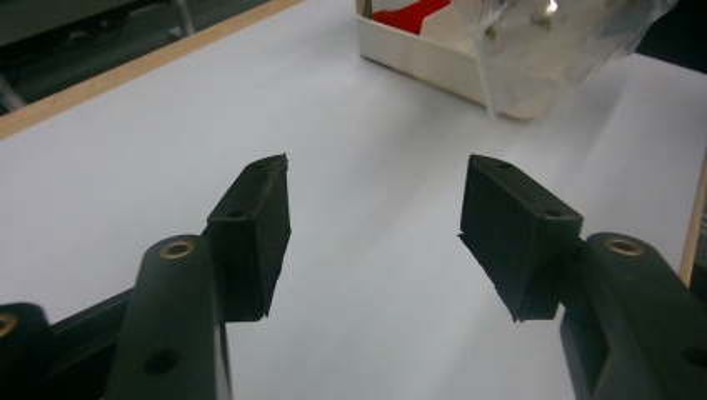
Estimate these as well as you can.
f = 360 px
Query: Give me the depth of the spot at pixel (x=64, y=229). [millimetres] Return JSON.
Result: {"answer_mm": 260}
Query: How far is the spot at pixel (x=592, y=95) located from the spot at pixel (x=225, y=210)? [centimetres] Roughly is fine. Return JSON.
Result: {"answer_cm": 43}
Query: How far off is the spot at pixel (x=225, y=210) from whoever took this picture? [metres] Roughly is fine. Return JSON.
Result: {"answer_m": 0.08}
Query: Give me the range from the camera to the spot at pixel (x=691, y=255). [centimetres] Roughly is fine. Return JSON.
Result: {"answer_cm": 26}
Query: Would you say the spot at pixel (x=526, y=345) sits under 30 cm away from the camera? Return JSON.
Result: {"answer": true}
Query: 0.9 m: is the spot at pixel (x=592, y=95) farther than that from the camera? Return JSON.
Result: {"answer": false}
